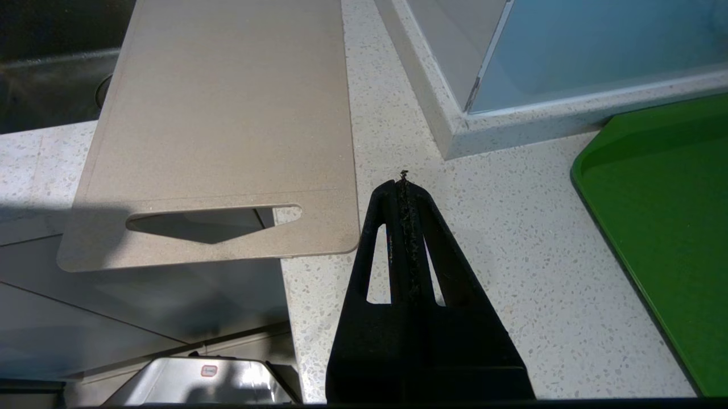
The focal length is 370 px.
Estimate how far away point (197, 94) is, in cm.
39.1
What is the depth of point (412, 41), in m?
0.380
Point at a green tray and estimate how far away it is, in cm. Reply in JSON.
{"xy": [665, 227], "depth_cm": 34.0}
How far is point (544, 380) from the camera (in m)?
0.276
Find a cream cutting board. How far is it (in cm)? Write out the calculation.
Position in the image: (222, 125)
Endpoints: (93, 137), (350, 119)
Size in pixels = √((350 − 93)² + (137 − 119)²) = 258 px
Real size ≈ 25.6 cm
Distance from the camera = focal length × real size ÷ size in pixels = 370 × 25.6 ÷ 258 = 36.7 cm
